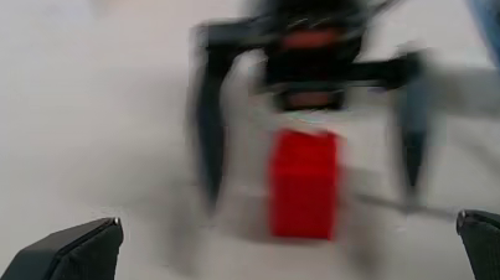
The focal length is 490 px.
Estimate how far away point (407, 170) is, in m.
0.215
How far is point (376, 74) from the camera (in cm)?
23.1
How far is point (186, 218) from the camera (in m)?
0.240
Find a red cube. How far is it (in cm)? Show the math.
Pixel: (303, 183)
Edge pixels: (303, 131), (303, 238)
Size in pixels = 238 - 131 = 107 px
Real size ≈ 4.7 cm
Distance = focal length · real size / size in pixels = 490 · 4.7 / 107 = 21.5 cm
